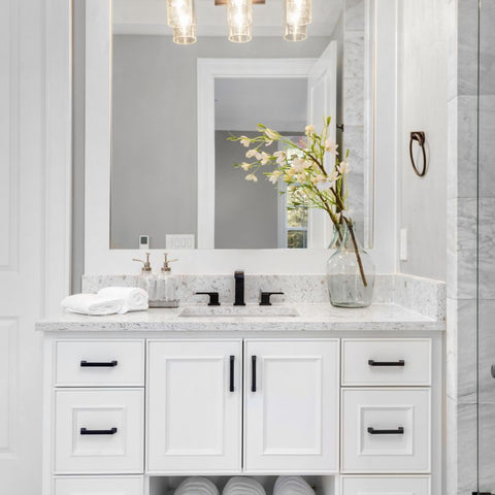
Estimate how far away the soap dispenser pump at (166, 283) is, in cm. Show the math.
Opposite edges: (165, 252), (165, 308)
Real size ~ 22.8 cm
Size in pixels = 308 - 252 = 56 px
Focal length ~ 480 px
Distance from the camera = focal length * real size / size in pixels = 480 * 22.8 / 56 = 195.4 cm
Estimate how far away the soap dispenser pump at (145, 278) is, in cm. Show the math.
Opposite edges: (145, 253), (154, 297)
Real size ~ 18.2 cm
Size in pixels = sqrt((154 - 145)**2 + (297 - 253)**2) = 45 px
Distance from the camera = focal length * real size / size in pixels = 480 * 18.2 / 45 = 194.1 cm
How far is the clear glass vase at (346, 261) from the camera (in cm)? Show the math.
Opposite edges: (344, 223), (344, 308)
Real size ~ 34.1 cm
Size in pixels = 308 - 223 = 85 px
Distance from the camera = focal length * real size / size in pixels = 480 * 34.1 / 85 = 192.6 cm
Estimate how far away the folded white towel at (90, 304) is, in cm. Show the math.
Opposite edges: (61, 302), (127, 307)
Real size ~ 23.3 cm
Size in pixels = sqrt((127 - 61)**2 + (307 - 302)**2) = 66 px
Distance from the camera = focal length * real size / size in pixels = 480 * 23.3 / 66 = 169.5 cm
